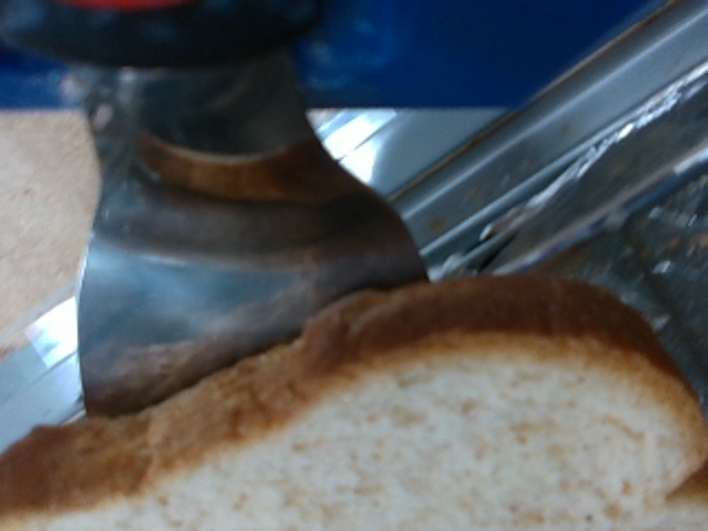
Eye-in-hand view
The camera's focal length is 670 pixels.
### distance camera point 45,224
245 millimeters

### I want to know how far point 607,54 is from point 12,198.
204 millimeters

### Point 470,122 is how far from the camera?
151 millimeters

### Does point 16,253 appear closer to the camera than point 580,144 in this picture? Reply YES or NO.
NO

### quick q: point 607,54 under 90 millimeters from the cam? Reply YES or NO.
NO

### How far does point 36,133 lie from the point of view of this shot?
232 millimeters

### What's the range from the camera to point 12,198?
242 millimeters

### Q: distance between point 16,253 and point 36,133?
47 millimeters

